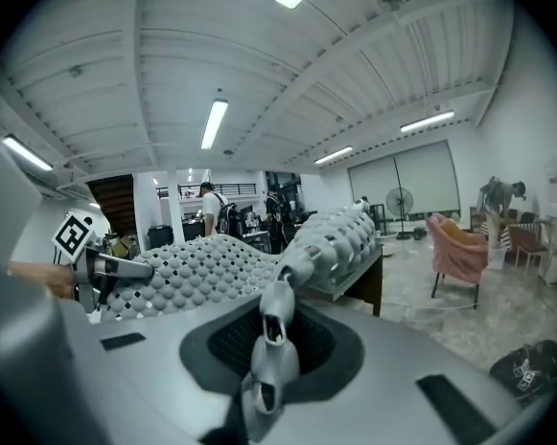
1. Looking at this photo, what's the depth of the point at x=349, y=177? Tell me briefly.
It's about 4.85m away.
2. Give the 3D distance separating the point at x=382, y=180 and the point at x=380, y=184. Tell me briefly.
Looks like 0.16m.
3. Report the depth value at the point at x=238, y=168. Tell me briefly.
It's 3.87m away.
